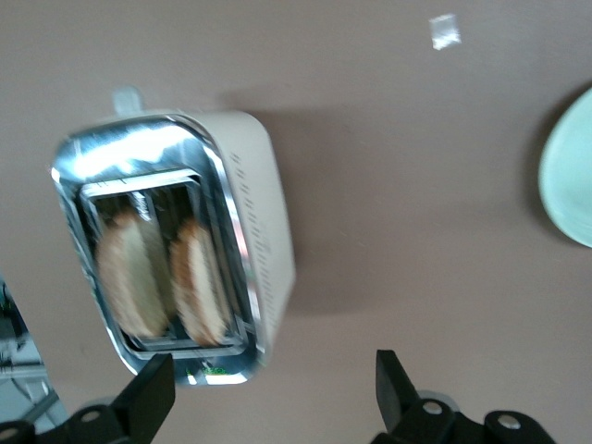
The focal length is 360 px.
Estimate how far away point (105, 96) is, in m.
0.445
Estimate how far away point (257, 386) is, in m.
0.558
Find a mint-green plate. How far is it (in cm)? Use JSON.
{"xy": [566, 161], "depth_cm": 38.7}
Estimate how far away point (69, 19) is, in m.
0.423
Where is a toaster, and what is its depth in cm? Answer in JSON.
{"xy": [167, 166], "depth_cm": 26.8}
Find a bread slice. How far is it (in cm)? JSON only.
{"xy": [198, 290], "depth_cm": 28.2}
